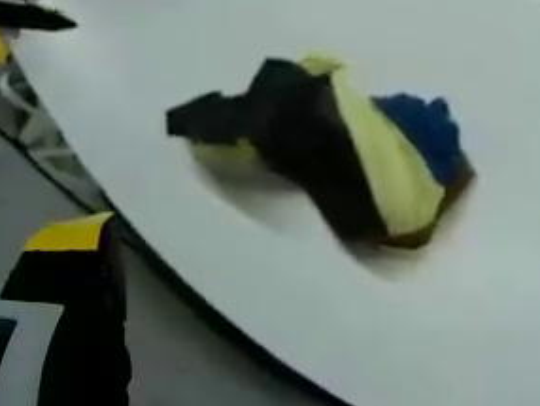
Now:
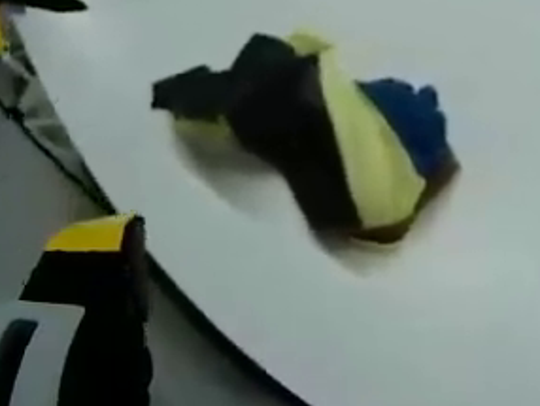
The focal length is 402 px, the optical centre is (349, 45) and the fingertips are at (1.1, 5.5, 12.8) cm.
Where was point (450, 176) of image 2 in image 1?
[467, 182]
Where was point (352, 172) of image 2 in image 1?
[375, 185]
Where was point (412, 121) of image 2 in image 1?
[427, 133]
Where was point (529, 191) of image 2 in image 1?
out of view
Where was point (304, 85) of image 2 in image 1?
[320, 105]
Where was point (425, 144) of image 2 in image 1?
[441, 153]
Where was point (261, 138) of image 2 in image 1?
[282, 158]
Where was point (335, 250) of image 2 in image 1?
[364, 258]
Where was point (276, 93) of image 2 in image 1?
[293, 114]
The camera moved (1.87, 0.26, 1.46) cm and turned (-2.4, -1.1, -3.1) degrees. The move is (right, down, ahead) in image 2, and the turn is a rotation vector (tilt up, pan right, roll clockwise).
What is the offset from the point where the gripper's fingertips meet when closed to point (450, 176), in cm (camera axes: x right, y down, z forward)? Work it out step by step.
In image 1: (467, 182)
Lens distortion: too large to triangulate
Depth by eye: about 31.4 cm
Right of the camera: about 8.4 cm
Down from the camera: about 10.9 cm
From the fingertips = (right, down, depth) - fingertips = (8.4, 10.9, 31.4) - (1.1, 5.5, 12.8) = (7.3, 5.4, 18.6) cm
Between the fingers? no
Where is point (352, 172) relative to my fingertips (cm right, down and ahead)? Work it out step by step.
In image 1: (375, 185)
Lens distortion: small
Corrected for the turn = (375, 185) rotated by (2.4, 1.1, 3.1) degrees = (375, 168)
Disparity in x = 375 - 352 = 23 px
Pixels from centre = 375 - 349 = 26 px
Depth = (focal length * move right - pixels from centre * move ahead) / disparity = (402 * 1.87 - 26 * 1.46) / 23 = (751.74 - 37.96) / 23 = 713.78 / 23 = 31.0 cm
Right of the camera: about 0.3 cm
Down from the camera: about 10.2 cm
From the fingertips = (right, down, depth) - fingertips = (0.3, 10.2, 31.0) - (1.1, 5.5, 12.8) = (-0.8, 4.7, 18.2) cm
Between the fingers? no
